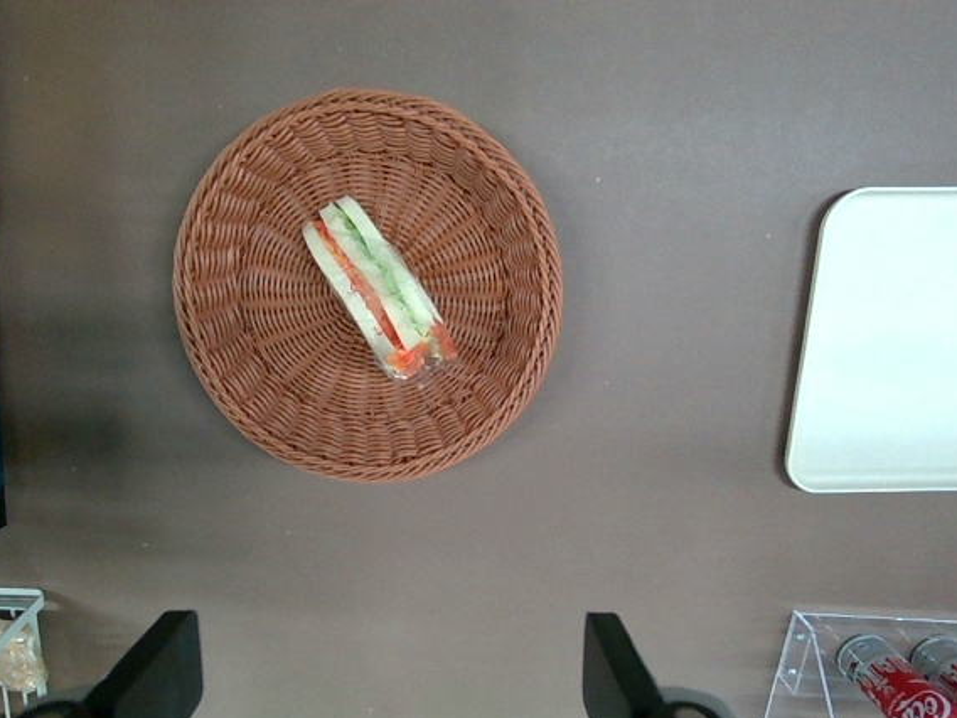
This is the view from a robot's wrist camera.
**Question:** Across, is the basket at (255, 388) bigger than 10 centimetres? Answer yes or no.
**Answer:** yes

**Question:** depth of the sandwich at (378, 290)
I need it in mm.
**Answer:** 448 millimetres from the camera.

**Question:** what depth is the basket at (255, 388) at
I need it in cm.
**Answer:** That's 53.8 centimetres.

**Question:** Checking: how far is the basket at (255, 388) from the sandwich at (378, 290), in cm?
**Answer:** roughly 15.6 centimetres

